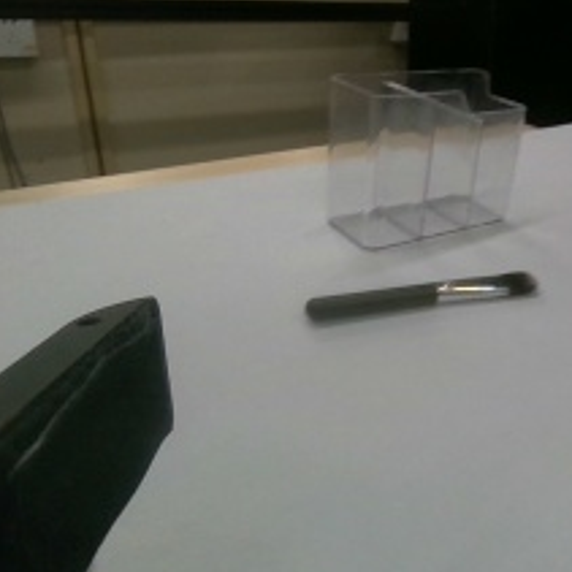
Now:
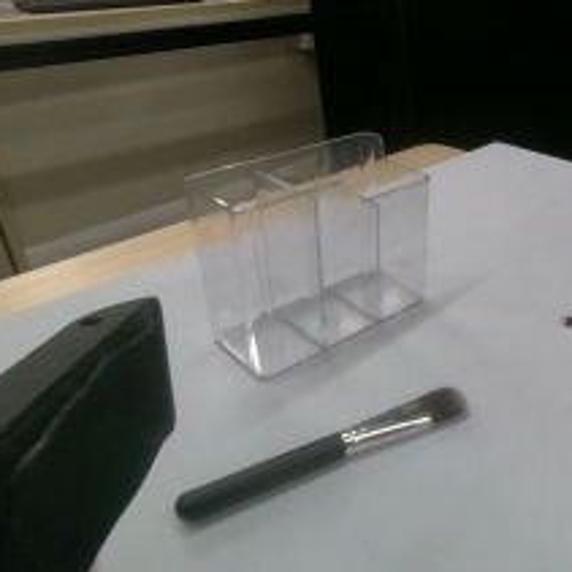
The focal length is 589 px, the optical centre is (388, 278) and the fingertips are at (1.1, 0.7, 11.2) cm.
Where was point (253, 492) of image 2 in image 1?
[363, 311]
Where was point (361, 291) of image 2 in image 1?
[452, 207]
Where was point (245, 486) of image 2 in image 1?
[358, 304]
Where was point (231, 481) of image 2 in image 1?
[348, 298]
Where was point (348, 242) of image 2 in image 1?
[450, 160]
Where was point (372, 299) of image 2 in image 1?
[461, 212]
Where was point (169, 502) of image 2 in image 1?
[301, 303]
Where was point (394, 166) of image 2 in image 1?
[494, 102]
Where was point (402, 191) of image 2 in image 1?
[501, 118]
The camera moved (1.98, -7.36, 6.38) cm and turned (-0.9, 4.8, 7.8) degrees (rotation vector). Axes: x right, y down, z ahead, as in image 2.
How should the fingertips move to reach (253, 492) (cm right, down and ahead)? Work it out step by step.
In image 1: (363, 311)
Lens distortion: small
Without the rotation = (363, 311) rotated by (0.9, -4.8, -7.8) degrees = (318, 308)
Shift in y = 308 - 492 = -184 px
Pixels from centre = 308 - 278 = 30 px
Depth = (focal length * move down - pixels from centre * move ahead) / shift = (589 * (-7.36) - 30 * 6.38) / (-184) = (-4335.04 - 191.4) / (-184) = -4526.44 / (-184) = 24.6 cm
Right of the camera = (x - centre x) * depth / focal length = (253 - 388) * 24.6 / 589 = -5.6 cm
Down from the camera = (y - centre y) * depth / focal length = (492 - 278) * 24.6 / 589 = 8.9 cm
Offset = (right, down, depth) - fingertips = (-5.6, 8.9, 24.6) - (1.1, 0.7, 11.2) = (-6.7, 8.2, 13.4) cm
Between the fingers? no
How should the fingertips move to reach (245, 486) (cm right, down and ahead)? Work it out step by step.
In image 1: (358, 304)
Lens distortion: small
Without the rotation = (358, 304) rotated by (0.9, -4.8, -7.8) degrees = (312, 302)
Shift in y = 302 - 486 = -184 px
Pixels from centre = 302 - 278 = 24 px
Depth = (focal length * move down - pixels from centre * move ahead) / shift = (589 * (-7.36) - 24 * 6.38) / (-184) = (-4335.04 - 153.12) / (-184) = -4488.16 / (-184) = 24.4 cm
Right of the camera = (x - centre x) * depth / focal length = (245 - 388) * 24.4 / 589 = -5.9 cm
Down from the camera = (y - centre y) * depth / focal length = (486 - 278) * 24.4 / 589 = 8.6 cm
Offset = (right, down, depth) - fingertips = (-5.9, 8.6, 24.4) - (1.1, 0.7, 11.2) = (-7.0, 7.9, 13.2) cm
Between the fingers? no
